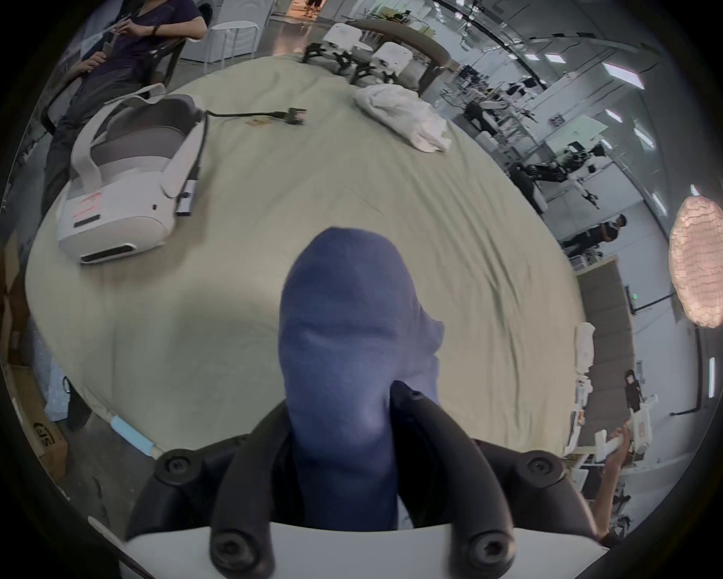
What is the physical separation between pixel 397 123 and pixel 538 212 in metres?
2.83

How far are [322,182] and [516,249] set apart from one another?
1.921 feet

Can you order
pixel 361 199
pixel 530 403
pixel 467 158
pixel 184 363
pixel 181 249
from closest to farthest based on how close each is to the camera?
pixel 184 363
pixel 181 249
pixel 361 199
pixel 530 403
pixel 467 158

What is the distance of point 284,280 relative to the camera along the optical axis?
234mm

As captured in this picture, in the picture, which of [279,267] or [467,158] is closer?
[279,267]

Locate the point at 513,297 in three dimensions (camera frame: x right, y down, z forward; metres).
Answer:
(0.377, 0.020, 0.448)

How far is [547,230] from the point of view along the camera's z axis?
0.91 meters

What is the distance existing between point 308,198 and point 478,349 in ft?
1.21

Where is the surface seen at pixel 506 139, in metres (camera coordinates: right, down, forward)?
(2.679, -2.786, 2.753)

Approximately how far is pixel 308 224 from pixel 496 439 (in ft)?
1.68

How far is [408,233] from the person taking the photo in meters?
0.34

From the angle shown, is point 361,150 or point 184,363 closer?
point 184,363

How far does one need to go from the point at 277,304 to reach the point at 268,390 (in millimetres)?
92

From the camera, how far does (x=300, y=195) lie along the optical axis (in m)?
0.28

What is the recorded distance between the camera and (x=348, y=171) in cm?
32.7

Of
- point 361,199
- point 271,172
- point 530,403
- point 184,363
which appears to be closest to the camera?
point 184,363

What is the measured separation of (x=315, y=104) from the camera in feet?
1.19

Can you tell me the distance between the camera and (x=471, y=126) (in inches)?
103.99

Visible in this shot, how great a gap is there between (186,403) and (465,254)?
49.2 centimetres

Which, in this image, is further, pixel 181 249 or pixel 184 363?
pixel 181 249

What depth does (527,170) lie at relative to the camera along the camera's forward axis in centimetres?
187.7

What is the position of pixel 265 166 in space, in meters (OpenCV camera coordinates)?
(-0.141, -0.180, 0.264)

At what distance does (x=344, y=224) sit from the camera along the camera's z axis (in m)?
0.29
